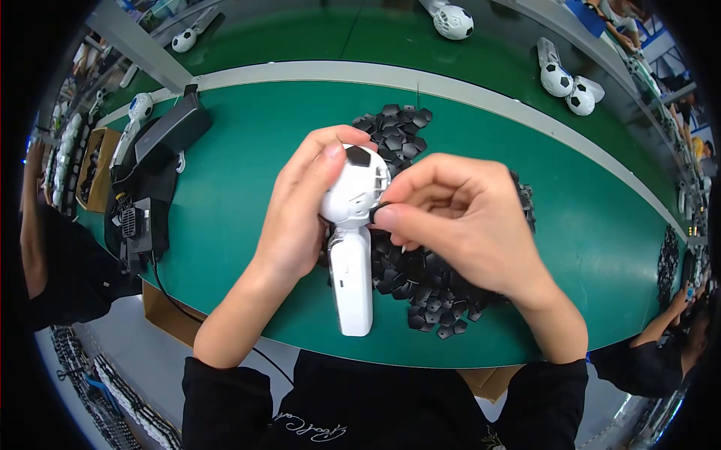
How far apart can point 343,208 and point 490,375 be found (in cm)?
105.9

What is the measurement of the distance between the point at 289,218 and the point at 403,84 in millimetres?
242

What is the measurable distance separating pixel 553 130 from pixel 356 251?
1.183ft

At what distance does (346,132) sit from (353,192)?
4.3cm

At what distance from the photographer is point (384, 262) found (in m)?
0.24

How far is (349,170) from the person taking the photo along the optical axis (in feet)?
0.47

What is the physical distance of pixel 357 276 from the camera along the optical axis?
0.18m

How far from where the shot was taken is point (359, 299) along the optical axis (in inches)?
7.53

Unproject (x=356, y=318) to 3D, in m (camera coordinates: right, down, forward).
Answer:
(-0.017, 0.082, 0.199)

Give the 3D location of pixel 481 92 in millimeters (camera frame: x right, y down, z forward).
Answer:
(155, -200, 269)

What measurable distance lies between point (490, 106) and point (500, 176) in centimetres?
22.8

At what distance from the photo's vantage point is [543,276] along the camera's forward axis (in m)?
0.13

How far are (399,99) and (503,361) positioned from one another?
37.7 centimetres

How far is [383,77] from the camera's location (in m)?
0.26

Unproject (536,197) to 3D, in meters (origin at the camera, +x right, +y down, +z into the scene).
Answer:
(0.218, -0.043, 0.255)

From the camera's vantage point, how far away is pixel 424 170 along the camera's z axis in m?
0.13

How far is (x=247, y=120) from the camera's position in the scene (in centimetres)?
25.6

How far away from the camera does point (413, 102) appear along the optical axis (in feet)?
0.85
